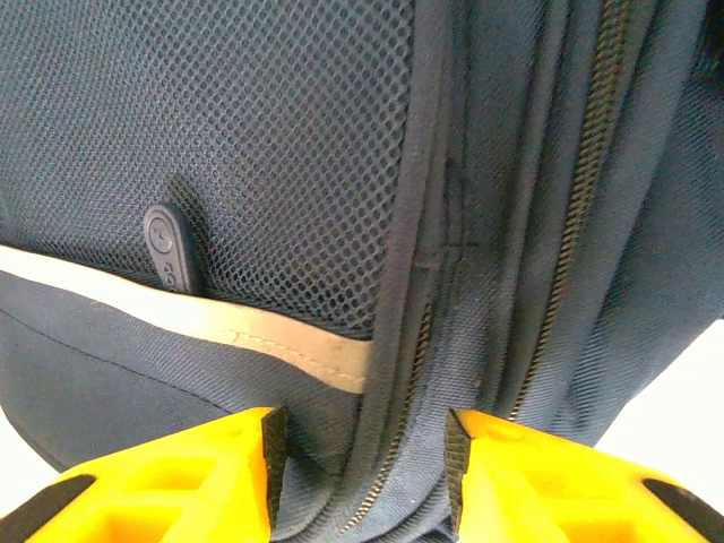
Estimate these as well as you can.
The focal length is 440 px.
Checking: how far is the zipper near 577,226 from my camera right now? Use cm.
Somewhere near 8.7 centimetres.
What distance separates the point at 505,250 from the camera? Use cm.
About 9.1 centimetres from the camera.
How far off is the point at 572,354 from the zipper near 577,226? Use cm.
About 3.0 centimetres apart.
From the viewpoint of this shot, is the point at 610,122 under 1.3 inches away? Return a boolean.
False
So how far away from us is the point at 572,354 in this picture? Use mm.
Somewhere near 98 millimetres.
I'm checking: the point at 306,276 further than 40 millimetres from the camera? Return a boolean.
True
